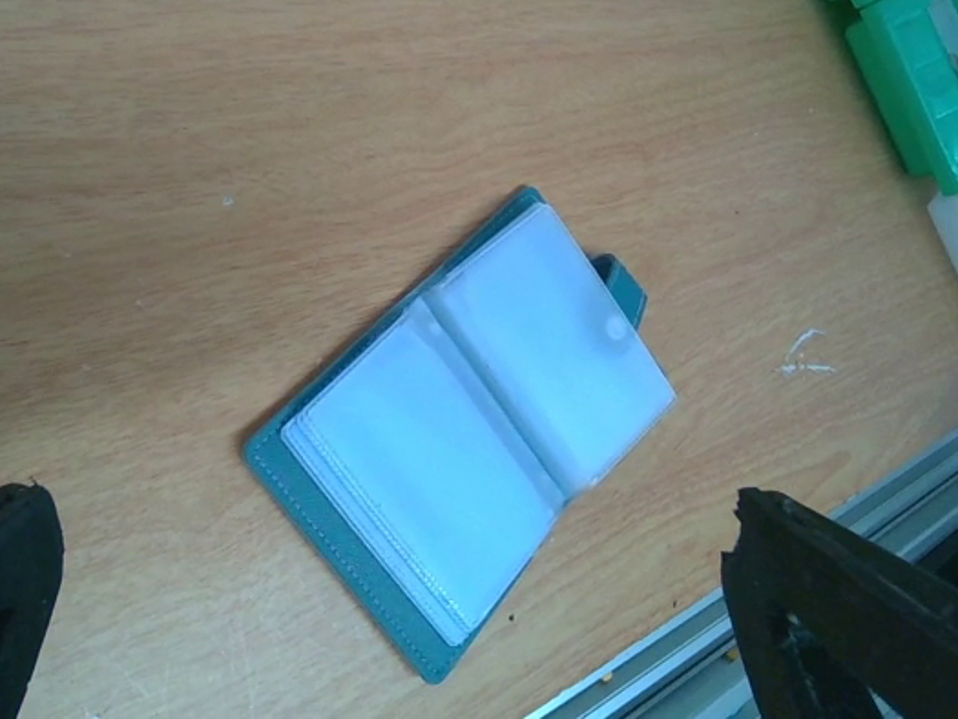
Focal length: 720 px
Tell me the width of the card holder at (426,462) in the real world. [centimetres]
9.7 cm
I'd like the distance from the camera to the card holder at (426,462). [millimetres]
239 mm
